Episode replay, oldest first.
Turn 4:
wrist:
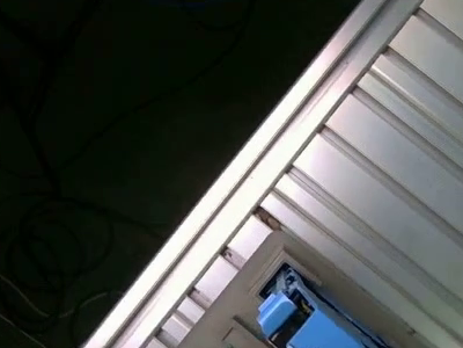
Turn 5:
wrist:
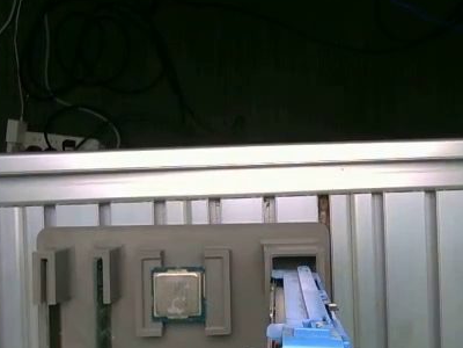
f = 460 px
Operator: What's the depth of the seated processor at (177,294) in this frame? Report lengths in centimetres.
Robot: about 31.5 cm
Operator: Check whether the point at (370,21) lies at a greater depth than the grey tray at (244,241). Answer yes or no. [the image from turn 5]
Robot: yes
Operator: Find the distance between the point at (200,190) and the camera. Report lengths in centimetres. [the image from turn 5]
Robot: about 33.9 cm
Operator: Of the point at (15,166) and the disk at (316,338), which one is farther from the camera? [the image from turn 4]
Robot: the point at (15,166)
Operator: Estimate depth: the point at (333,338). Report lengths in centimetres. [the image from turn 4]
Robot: about 18.3 cm
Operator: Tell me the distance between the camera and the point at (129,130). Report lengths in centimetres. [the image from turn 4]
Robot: about 123.2 cm
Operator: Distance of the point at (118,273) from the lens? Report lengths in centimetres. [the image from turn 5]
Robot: about 32.3 cm
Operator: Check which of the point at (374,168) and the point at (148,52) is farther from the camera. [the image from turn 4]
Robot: the point at (148,52)
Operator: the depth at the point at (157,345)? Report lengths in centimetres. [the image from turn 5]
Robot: about 32.6 cm
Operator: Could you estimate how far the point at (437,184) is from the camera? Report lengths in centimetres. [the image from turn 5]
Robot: about 32.7 cm
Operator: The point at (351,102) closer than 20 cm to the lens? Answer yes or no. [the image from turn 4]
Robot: no
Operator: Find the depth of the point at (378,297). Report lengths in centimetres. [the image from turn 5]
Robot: about 32.7 cm
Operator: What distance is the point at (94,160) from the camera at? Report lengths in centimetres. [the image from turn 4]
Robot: about 123.7 cm
